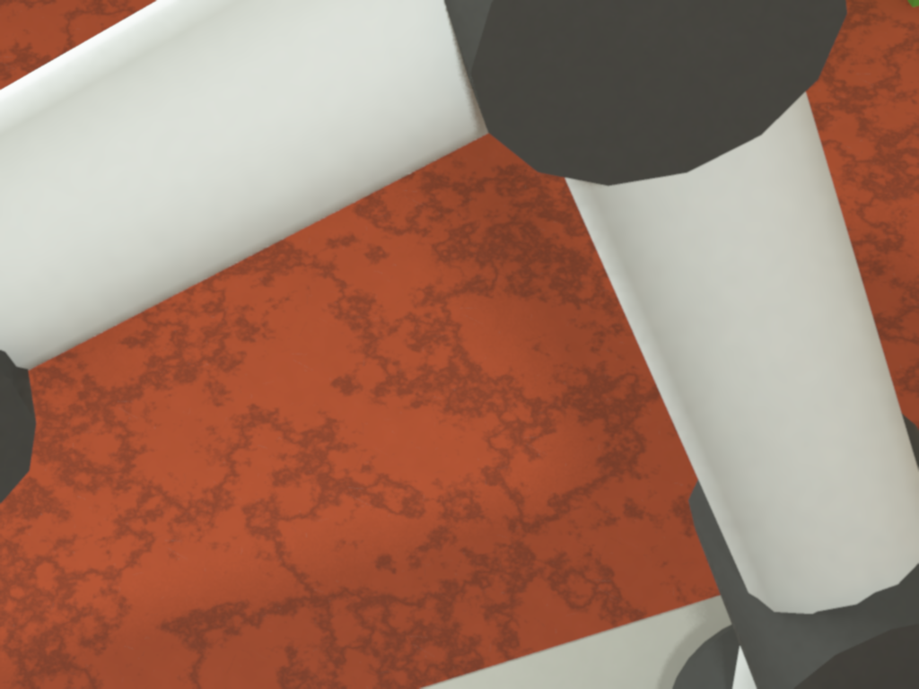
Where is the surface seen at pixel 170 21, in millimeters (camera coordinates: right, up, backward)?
(-75, 83, -582)

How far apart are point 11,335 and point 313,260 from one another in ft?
4.530

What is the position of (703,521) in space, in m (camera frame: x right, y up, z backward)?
(0.092, -0.067, -0.847)

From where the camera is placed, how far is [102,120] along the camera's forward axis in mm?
582

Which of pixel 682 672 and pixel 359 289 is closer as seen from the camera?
pixel 682 672

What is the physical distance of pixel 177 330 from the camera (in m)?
1.936

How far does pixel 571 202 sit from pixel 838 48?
0.337 m

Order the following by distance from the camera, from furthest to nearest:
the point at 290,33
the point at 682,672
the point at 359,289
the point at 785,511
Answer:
the point at 359,289 > the point at 682,672 > the point at 785,511 > the point at 290,33

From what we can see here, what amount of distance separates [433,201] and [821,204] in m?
1.408

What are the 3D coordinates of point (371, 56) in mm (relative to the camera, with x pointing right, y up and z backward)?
(-22, 71, -556)

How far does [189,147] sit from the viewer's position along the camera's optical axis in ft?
1.885

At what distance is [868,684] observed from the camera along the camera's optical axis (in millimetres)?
791

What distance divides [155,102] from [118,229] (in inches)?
1.41

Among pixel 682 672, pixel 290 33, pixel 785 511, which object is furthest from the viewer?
pixel 682 672

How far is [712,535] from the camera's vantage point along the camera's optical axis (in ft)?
2.754

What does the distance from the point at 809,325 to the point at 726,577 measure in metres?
0.193

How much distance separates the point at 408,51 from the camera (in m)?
0.554

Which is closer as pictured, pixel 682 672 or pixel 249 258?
pixel 682 672

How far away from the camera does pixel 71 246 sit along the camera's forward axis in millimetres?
591

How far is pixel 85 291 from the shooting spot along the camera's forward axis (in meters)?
0.601

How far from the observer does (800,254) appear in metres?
0.638

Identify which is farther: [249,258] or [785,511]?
[249,258]

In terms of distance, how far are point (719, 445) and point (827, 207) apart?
0.319 ft
